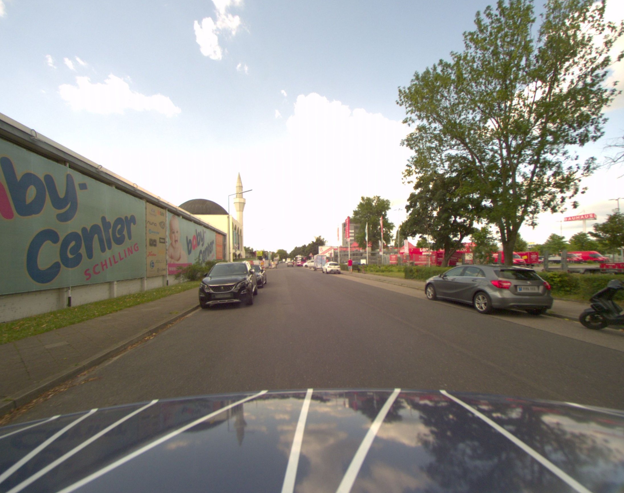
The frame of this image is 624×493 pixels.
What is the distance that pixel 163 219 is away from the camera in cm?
2330

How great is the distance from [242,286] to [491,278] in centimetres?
772

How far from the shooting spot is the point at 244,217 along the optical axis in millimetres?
76721

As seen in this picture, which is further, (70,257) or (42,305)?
(70,257)

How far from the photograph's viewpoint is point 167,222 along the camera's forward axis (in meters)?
24.3

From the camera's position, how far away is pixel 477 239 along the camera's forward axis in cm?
1802

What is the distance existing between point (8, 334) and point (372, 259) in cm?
7248

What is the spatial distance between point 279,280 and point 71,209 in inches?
544

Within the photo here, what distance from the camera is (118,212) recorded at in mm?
16937

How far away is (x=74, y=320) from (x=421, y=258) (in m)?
44.9

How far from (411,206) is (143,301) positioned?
26417mm

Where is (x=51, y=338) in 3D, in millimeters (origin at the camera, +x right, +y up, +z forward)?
(-5834, -2073, 5656)

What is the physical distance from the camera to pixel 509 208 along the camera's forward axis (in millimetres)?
21143

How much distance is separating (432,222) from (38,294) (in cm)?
3221

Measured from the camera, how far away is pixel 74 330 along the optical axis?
6370mm

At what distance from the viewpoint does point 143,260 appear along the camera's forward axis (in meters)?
19.7

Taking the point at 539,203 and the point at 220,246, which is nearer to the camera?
the point at 539,203

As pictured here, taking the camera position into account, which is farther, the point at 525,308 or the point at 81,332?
the point at 525,308

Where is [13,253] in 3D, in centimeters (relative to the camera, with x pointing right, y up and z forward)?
(-1179, -29, 1012)

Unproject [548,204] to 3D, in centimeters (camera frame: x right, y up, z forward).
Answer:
(1597, 275, 1765)

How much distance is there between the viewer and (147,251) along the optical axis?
20.4 meters

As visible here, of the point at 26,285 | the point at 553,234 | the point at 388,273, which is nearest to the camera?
the point at 26,285

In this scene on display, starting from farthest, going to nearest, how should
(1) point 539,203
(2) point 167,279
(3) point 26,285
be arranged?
(2) point 167,279 > (1) point 539,203 > (3) point 26,285
